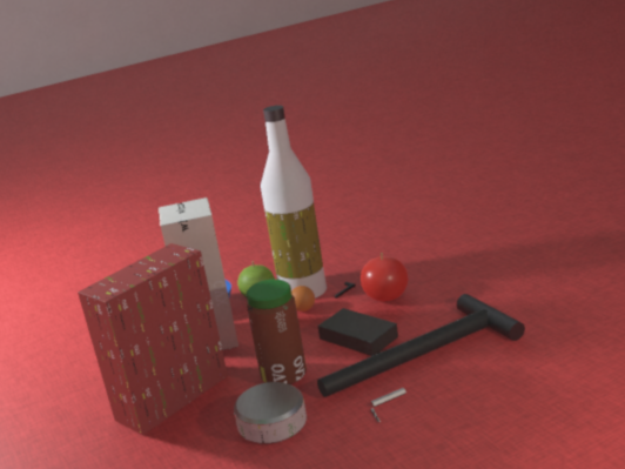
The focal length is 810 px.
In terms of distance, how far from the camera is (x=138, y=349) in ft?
3.166

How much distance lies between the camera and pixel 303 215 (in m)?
1.215

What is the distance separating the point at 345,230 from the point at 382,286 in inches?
12.58

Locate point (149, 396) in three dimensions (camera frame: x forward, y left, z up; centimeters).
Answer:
(99.1, 20.2, -20.2)

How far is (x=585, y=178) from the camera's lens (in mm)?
1569

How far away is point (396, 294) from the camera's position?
1.203 metres

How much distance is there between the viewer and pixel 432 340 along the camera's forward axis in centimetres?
106.8

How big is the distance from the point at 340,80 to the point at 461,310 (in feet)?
5.289

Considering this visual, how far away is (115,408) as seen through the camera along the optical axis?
3.322 ft

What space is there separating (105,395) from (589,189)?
94.8 centimetres

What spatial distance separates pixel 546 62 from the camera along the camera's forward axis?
2.446 metres

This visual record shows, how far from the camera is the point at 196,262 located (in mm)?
1016

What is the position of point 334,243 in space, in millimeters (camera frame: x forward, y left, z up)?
(1451, -39, -17)

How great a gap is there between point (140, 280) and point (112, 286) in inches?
1.35

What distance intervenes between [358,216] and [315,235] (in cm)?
32.1

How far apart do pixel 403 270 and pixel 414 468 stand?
1.275 feet

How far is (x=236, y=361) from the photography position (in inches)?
44.30

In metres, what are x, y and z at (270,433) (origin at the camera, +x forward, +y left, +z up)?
(0.933, 0.049, -0.231)
